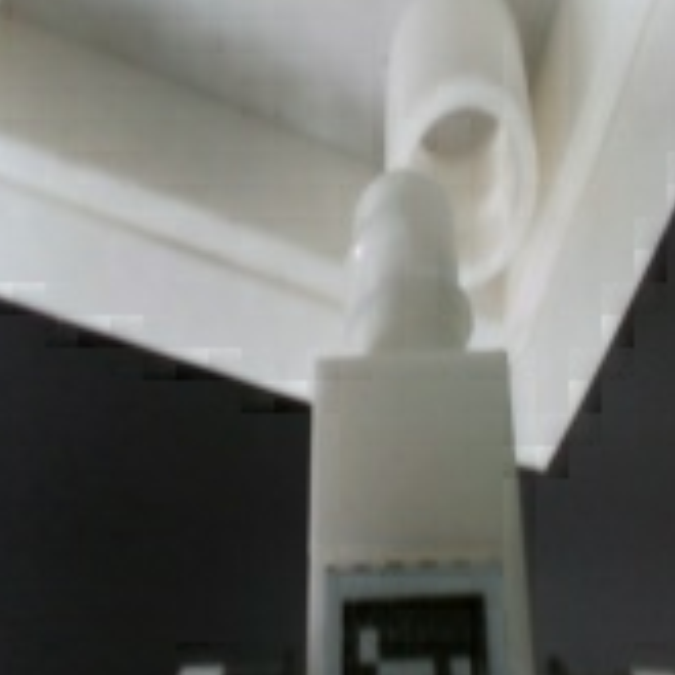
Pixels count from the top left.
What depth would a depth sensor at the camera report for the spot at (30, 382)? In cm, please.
21.0 centimeters

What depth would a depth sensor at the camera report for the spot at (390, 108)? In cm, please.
14.4 centimeters

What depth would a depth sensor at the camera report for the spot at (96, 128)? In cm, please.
14.7 centimeters

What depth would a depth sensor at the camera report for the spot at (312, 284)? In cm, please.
15.0 centimeters

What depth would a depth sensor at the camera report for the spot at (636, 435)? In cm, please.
21.1 centimeters

